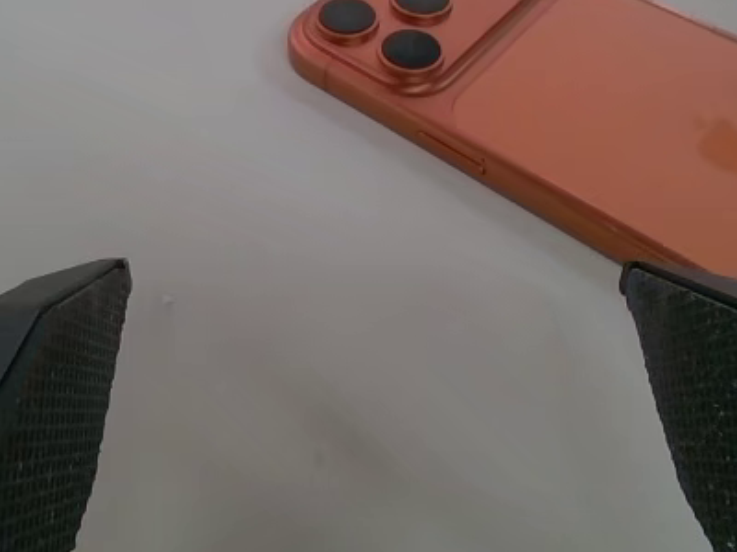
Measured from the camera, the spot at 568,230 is 16 cm away.
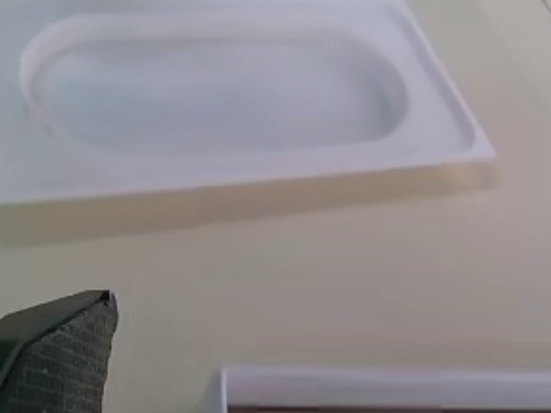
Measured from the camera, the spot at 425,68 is 32 cm away.
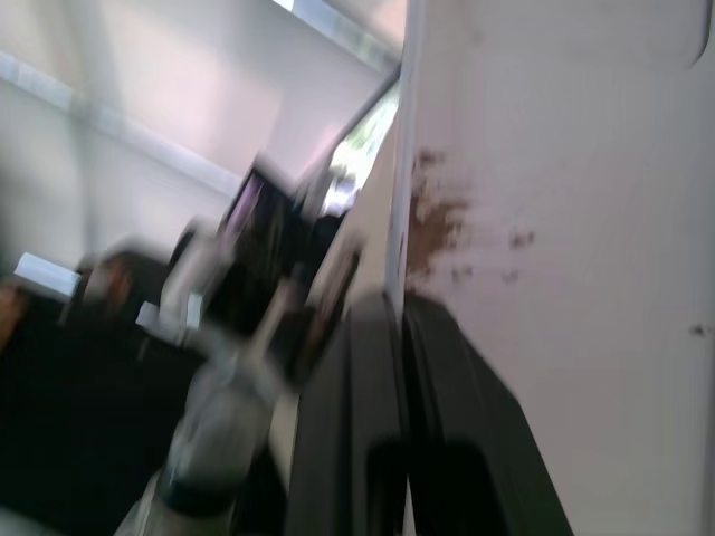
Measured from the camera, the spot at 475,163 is 12 cm away.
